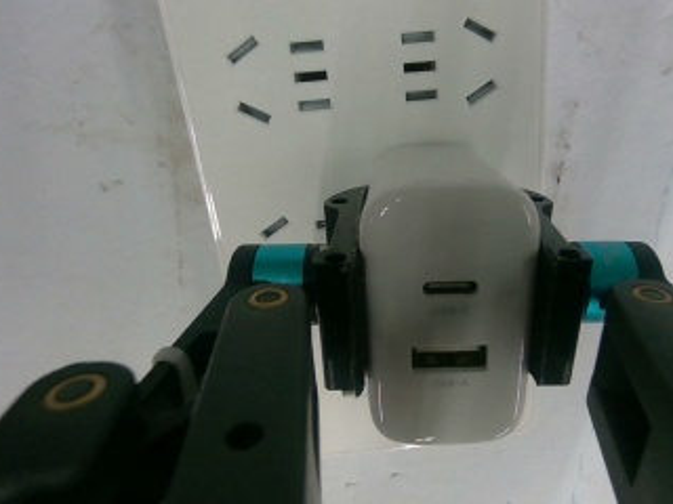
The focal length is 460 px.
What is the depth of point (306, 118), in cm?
10.8
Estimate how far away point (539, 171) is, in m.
0.116
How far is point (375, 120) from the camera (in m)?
0.109
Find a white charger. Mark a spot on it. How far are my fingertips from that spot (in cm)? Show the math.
Where the fingertips would meet: pixel (433, 278), depth ≈ 11.2 cm
White charger: pixel (449, 223), depth ≈ 7.9 cm
Forward = object depth - fingertip depth = 7.9 - 11.2 = -3.3 cm
Right of the fingertips ≈ 0.0 cm
Down from the fingertips ≈ -1.1 cm
Distance = √(forward² + right² + down²) = √((-3.3)² + 0.0² + (-1.1)²) = 3.5 cm
